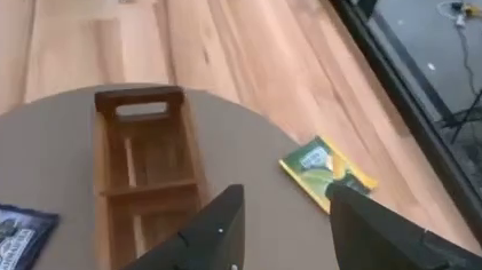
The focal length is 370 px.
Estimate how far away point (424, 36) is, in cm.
202.7
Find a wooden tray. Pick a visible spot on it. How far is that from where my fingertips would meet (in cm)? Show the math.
Where the fingertips would meet: pixel (294, 199), depth ≈ 10.9 cm
Wooden tray: pixel (149, 169), depth ≈ 31.9 cm
Forward = object depth - fingertip depth = 31.9 - 10.9 = 21.0 cm
Right of the fingertips ≈ -10.4 cm
Down from the fingertips ≈ 1.0 cm
Straight-line distance = sqrt(forward^2 + right^2 + down^2) = sqrt(21.0^2 + (-10.4)^2 + 1.0^2) = 23.5 cm
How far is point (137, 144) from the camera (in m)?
0.330
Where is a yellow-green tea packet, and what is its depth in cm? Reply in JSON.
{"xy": [317, 164], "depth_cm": 35.4}
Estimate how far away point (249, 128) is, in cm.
37.2
